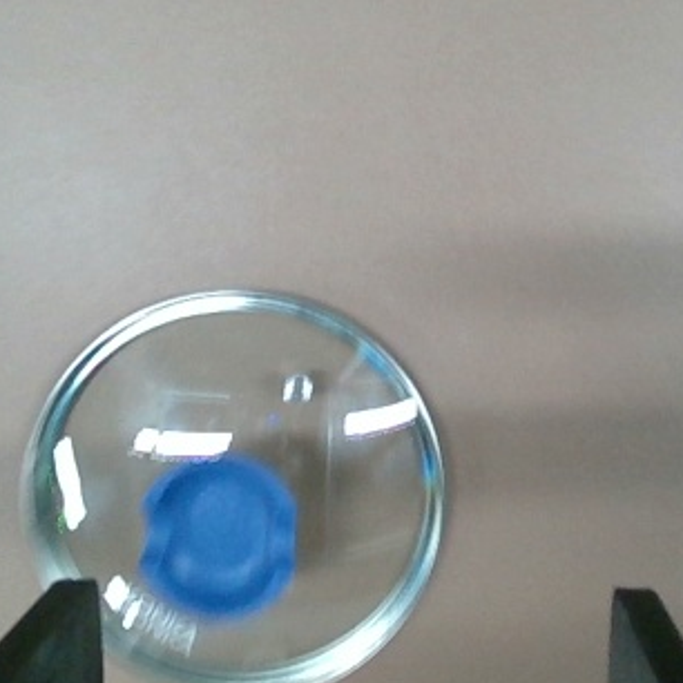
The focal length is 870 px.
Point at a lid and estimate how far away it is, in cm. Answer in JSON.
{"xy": [235, 489], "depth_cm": 31.0}
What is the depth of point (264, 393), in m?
0.360
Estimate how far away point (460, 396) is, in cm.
36.6
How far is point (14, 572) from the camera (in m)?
0.361
